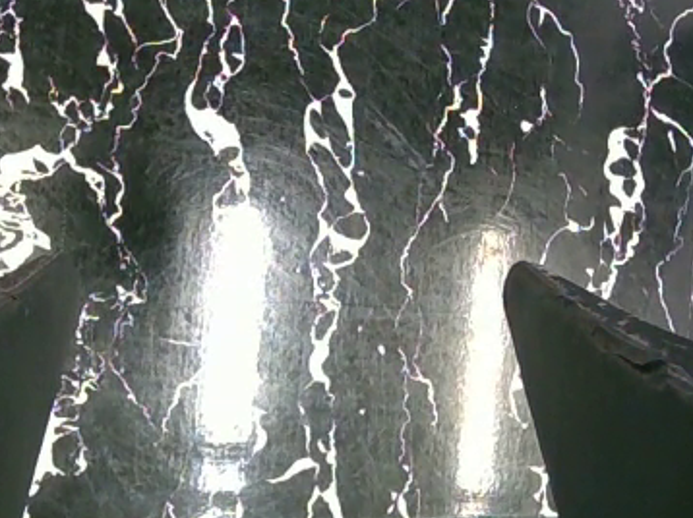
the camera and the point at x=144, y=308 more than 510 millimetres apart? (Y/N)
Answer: N
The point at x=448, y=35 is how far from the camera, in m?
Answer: 0.362 metres
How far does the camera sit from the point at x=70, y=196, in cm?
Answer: 30.9 centimetres
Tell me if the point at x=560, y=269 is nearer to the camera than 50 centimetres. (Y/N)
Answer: Y
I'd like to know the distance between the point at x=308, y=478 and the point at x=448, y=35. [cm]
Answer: 21.9 centimetres
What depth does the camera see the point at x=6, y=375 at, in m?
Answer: 0.115 metres
